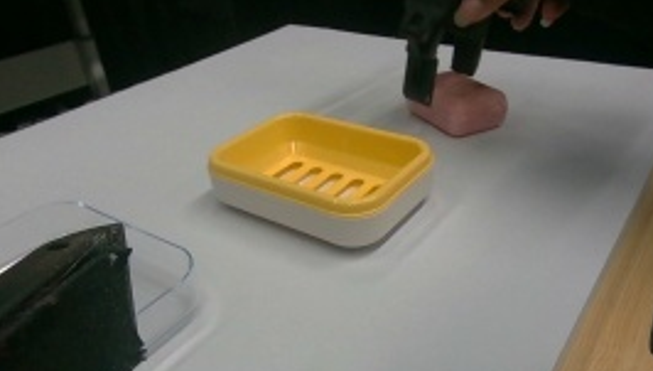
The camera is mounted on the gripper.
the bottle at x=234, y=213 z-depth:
Not found
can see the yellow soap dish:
YES
